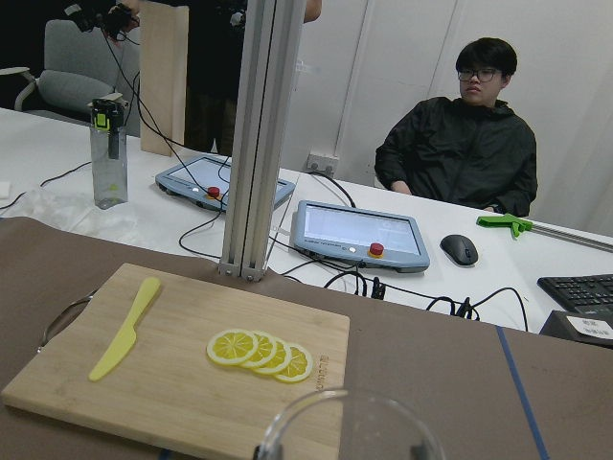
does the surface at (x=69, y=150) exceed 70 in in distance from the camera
No.

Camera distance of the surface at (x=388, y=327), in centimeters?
About 63.5 cm.

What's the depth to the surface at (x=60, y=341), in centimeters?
About 49.2 cm.

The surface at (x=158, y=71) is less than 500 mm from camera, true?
No.

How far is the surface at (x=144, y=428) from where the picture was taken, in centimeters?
About 42.1 cm.

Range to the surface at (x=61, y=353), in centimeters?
About 47.8 cm.

